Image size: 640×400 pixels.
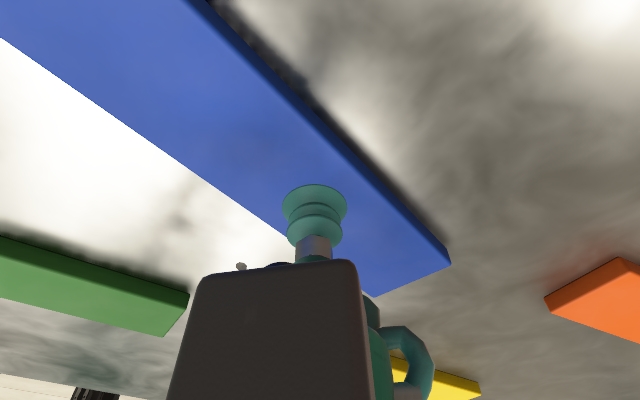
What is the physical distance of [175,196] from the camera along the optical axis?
0.20 meters

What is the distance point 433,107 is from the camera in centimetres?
15.9

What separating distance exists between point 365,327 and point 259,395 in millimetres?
23

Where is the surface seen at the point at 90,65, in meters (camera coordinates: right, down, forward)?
(-0.085, -0.050, 0.130)

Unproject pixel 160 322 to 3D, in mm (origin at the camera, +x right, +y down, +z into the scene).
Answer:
(-120, 92, 266)

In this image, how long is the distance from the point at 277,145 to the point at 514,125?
111 mm

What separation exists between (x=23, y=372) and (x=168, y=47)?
1.382ft

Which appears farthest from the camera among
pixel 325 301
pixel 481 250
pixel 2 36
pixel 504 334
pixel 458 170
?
pixel 504 334

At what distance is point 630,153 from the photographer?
0.18 meters

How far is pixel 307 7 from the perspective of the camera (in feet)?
0.43

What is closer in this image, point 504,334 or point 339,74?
point 339,74

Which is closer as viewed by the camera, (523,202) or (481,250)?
(523,202)

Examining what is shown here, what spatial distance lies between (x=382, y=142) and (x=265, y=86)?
2.53 inches

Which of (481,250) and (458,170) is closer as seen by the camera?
(458,170)

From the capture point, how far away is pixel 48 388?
2781mm

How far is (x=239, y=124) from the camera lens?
0.15m

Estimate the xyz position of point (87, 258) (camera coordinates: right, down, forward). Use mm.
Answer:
(-154, 39, 234)

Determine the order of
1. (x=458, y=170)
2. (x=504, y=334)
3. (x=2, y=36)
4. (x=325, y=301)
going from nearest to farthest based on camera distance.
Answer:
(x=325, y=301)
(x=2, y=36)
(x=458, y=170)
(x=504, y=334)

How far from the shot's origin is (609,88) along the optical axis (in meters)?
0.15

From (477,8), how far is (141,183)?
0.576ft

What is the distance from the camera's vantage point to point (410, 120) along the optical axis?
163 millimetres

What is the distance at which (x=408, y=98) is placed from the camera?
6.13 inches

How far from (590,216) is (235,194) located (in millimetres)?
205
